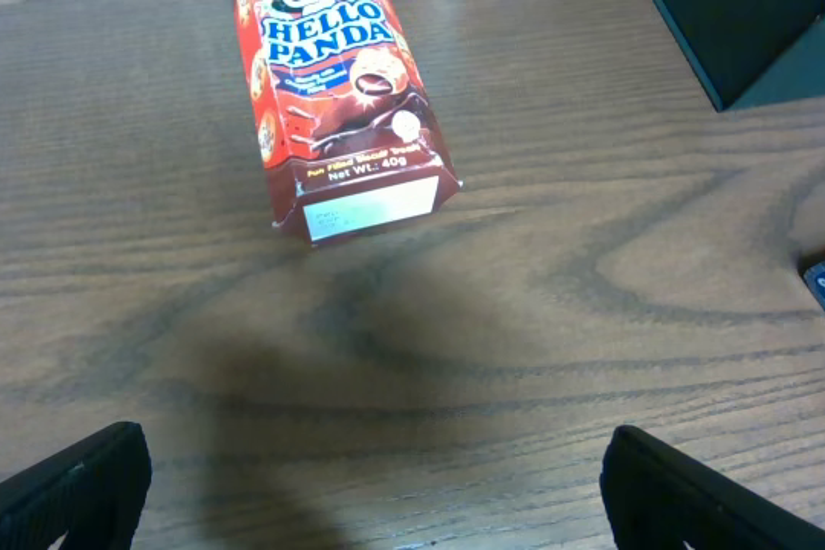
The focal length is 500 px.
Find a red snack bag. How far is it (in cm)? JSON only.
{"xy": [353, 147], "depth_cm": 19.2}
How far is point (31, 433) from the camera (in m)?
0.190
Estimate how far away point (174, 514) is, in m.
0.182
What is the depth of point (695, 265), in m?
0.224
